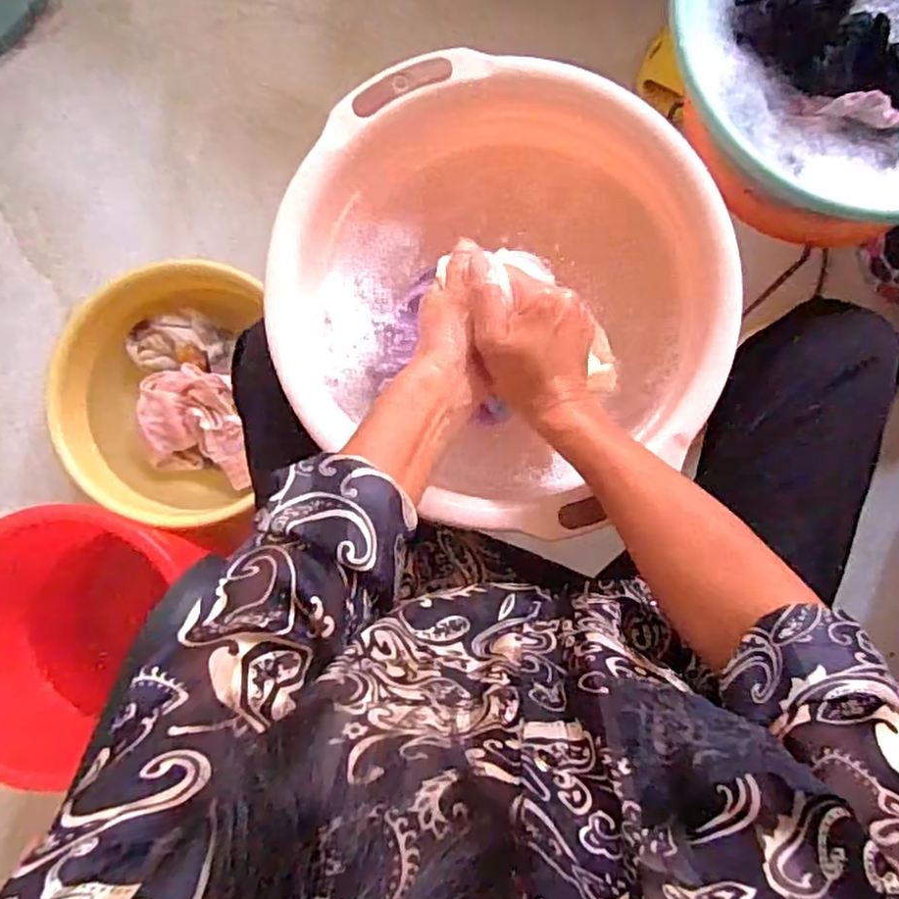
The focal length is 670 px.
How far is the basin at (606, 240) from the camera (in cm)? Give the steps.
Opposite edges: (501, 55), (501, 530)
Physical size ≈ 39.6 cm
Apparent size = 530 - 55 = 475 px
Depth = focal length * physical size / apparent size = 670 * 39.6 / 475 = 55.9 cm
